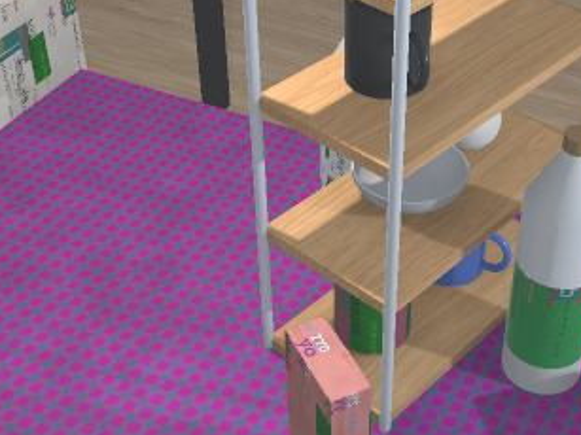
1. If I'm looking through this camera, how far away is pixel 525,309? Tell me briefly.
Pixel 525,309 sits 104.3 cm from the camera.
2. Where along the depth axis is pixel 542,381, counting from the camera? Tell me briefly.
The camera sees pixel 542,381 at a depth of 108.8 cm.
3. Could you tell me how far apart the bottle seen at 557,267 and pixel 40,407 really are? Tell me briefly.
From the bottle seen at 557,267 to pixel 40,407 it is 55.2 cm.
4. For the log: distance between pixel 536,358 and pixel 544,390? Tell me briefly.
The distance separating pixel 536,358 and pixel 544,390 is roughly 4.9 cm.
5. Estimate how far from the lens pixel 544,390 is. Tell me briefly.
From the lens, pixel 544,390 is about 109.7 cm away.
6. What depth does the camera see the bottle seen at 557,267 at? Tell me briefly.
Seen from the camera, the bottle seen at 557,267 lies at a depth of 98.6 cm.
